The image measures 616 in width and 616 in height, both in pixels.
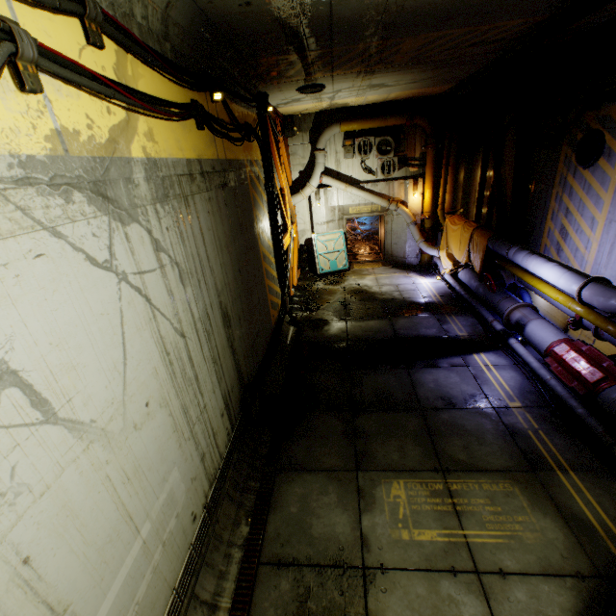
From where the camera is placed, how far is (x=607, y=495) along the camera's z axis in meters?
4.80

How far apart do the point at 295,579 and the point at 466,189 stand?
51.3ft

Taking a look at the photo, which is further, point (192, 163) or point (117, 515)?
point (192, 163)

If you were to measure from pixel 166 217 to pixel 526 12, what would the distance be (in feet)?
23.6

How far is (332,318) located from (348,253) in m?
7.96

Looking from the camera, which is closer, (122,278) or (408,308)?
(122,278)

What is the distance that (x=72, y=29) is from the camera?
2545mm

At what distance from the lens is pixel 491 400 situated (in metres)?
6.81

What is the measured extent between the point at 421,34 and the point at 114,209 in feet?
21.7

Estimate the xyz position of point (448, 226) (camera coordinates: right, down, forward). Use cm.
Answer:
(604, -351, 1328)

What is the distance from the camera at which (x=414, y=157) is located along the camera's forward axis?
13945mm

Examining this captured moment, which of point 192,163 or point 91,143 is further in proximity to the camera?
point 192,163

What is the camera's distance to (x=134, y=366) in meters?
3.05

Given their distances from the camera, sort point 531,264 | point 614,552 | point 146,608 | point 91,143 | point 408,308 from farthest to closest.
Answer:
point 408,308 > point 531,264 > point 614,552 > point 146,608 > point 91,143

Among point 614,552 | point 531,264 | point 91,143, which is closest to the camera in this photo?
point 91,143

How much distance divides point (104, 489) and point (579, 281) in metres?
8.56

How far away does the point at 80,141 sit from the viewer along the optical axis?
256cm

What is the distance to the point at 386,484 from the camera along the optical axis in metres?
5.32

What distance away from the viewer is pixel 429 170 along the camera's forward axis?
1355 cm

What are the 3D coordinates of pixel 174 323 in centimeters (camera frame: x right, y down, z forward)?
(-165, 20, 382)

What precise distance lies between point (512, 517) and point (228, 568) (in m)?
4.27

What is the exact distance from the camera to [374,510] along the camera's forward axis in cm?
495

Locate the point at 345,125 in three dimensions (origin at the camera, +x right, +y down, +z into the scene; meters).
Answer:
(1.57, -7.73, 13.05)
